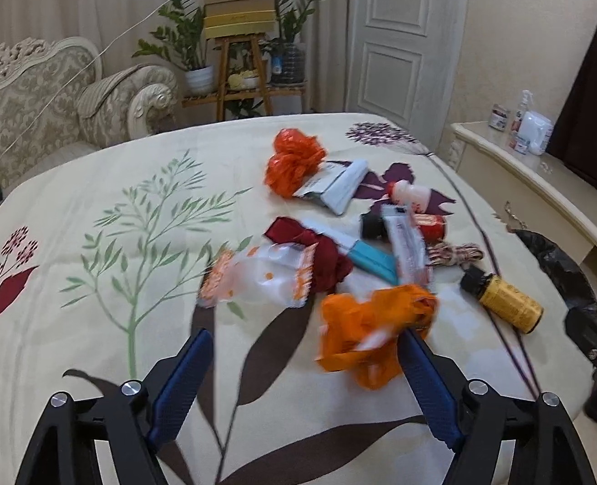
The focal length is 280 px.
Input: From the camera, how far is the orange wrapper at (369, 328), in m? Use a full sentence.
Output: The image puts the orange wrapper at (369, 328) at a depth of 0.105 meters.
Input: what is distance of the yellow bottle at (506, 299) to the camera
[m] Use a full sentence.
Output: Judging by eye, the yellow bottle at (506, 299) is 0.153 meters from the camera.
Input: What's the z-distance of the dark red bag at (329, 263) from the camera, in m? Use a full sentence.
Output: The depth of the dark red bag at (329, 263) is 0.168 meters.
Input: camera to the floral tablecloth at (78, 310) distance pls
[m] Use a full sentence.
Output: In camera coordinates, the floral tablecloth at (78, 310) has a depth of 0.166 meters.
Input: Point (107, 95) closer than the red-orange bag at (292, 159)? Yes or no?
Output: No
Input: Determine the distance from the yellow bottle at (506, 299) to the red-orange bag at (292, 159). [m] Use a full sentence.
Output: In the real scene, the yellow bottle at (506, 299) and the red-orange bag at (292, 159) are separated by 0.217 meters, point to point.
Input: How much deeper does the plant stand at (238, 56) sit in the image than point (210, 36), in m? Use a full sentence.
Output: Compared with point (210, 36), the plant stand at (238, 56) is farther from the lens by 0.191 meters.
